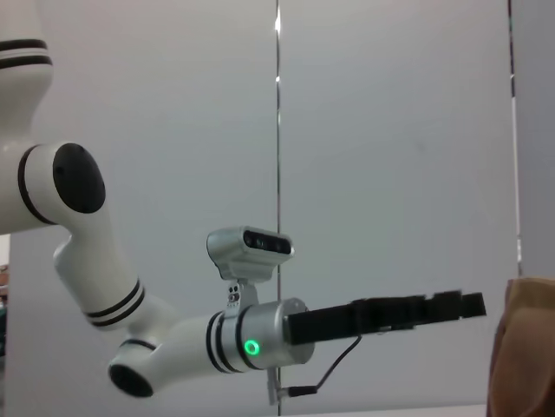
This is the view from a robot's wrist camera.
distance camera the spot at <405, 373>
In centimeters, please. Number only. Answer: 86.1
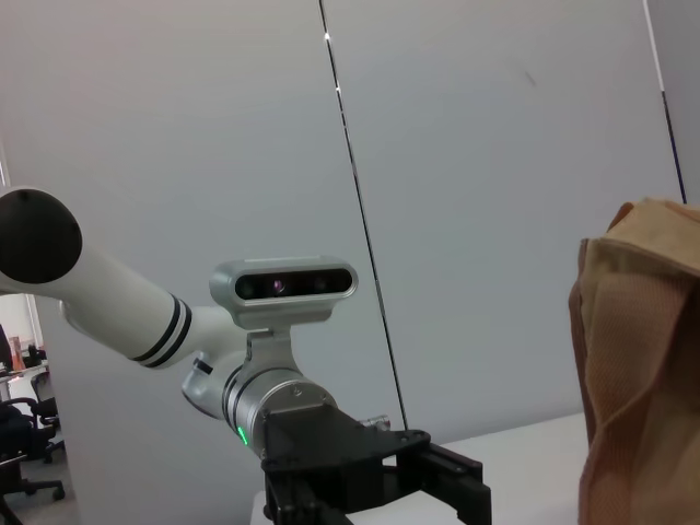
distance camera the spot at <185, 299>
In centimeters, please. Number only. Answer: 82.2
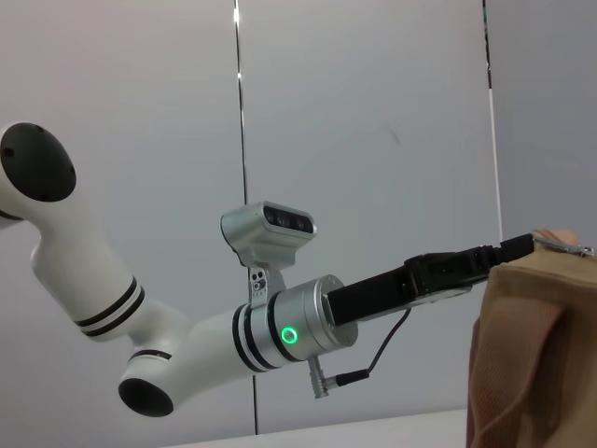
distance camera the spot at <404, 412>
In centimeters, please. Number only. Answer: 86.7
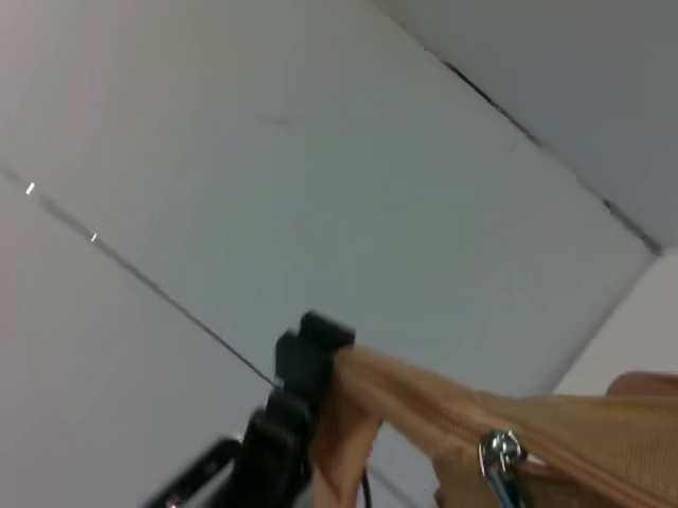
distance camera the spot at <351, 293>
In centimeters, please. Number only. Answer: 74.9
